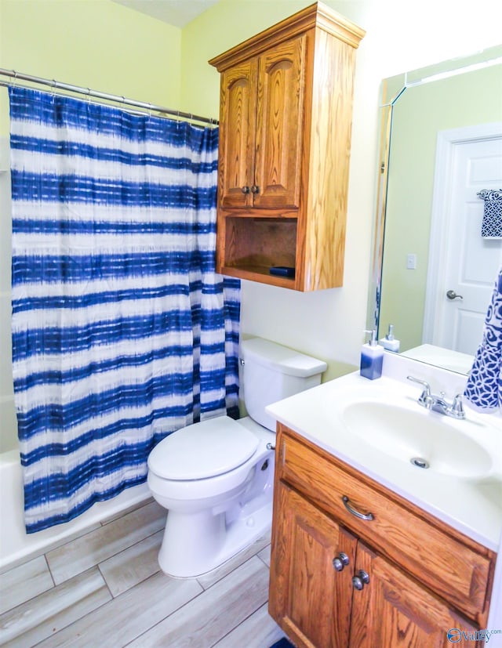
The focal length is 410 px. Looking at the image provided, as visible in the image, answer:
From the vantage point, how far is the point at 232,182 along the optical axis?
1775 millimetres

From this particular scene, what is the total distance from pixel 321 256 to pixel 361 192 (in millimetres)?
296

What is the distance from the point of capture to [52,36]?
6.66ft

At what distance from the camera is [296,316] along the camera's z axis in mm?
1927

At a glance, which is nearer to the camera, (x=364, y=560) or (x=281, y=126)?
(x=364, y=560)

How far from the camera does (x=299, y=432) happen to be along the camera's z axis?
118cm

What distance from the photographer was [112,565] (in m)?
1.72

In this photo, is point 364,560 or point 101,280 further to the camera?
point 101,280

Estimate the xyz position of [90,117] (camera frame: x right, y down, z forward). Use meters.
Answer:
(-0.64, -0.82, 1.62)

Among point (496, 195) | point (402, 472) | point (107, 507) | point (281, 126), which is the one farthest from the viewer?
point (107, 507)

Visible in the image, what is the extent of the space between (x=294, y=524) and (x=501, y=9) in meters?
1.64

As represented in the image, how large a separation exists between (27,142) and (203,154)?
76 cm

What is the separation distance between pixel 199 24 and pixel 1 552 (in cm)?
281

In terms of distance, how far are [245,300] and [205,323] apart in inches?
11.2

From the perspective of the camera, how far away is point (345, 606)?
1107mm

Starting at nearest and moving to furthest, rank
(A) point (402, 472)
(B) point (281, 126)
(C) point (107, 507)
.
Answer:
1. (A) point (402, 472)
2. (B) point (281, 126)
3. (C) point (107, 507)

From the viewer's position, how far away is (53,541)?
1.83 meters

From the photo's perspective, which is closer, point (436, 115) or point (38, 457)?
point (436, 115)

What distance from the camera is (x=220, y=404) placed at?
218 cm

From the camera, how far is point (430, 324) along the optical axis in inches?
55.4

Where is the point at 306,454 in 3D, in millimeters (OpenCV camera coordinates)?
(162, 383, 1189)

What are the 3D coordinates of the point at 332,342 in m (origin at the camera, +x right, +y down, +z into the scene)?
(0.36, 0.08, 1.78)

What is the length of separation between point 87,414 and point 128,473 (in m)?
0.40
